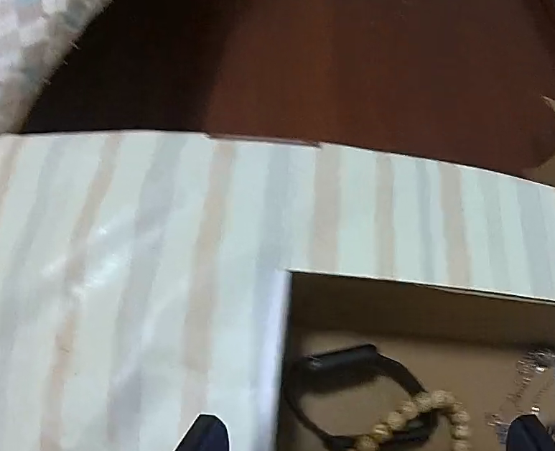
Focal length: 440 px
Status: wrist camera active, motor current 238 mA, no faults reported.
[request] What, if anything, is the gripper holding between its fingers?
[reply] The gripper is not holding anything between its fingers.
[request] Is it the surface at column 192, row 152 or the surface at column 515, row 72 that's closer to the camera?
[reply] surface at column 192, row 152
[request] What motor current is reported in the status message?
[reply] 238 mA
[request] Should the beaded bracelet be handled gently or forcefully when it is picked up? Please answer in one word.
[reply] Gently
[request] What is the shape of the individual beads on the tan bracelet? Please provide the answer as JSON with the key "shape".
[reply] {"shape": "round"}
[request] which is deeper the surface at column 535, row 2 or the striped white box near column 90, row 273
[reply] surface at column 535, row 2
